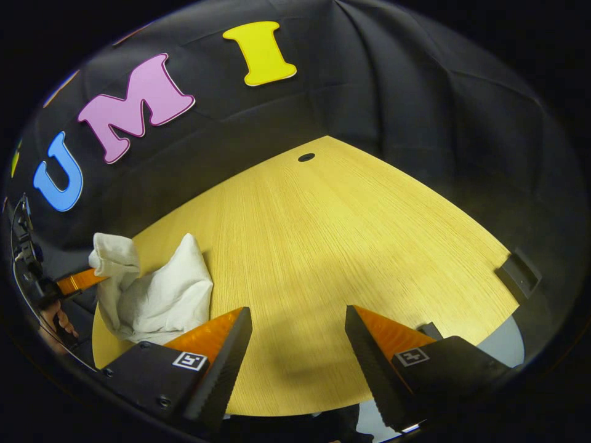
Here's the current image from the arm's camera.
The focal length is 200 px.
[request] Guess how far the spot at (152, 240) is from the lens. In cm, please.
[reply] About 57.9 cm.
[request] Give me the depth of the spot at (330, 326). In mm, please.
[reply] Maybe 207 mm.
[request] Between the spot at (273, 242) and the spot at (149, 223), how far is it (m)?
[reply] ~0.653 m
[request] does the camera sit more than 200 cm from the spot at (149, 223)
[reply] nope
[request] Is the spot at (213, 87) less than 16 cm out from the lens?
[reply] nope
